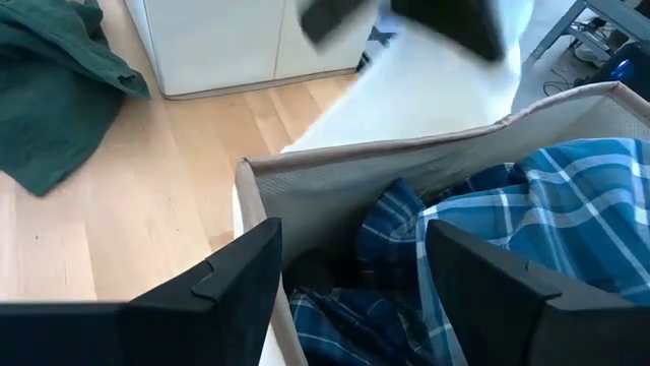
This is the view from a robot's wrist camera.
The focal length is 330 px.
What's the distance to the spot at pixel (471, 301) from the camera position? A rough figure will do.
~8 centimetres
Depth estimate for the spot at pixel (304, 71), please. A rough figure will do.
~47 centimetres
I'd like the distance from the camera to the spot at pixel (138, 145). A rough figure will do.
~35 centimetres
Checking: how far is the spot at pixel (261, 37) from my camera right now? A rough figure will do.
~39 centimetres
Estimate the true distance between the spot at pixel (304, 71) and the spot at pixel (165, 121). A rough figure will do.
~20 centimetres
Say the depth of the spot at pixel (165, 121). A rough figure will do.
~38 centimetres
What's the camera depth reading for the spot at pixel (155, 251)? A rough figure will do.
~29 centimetres
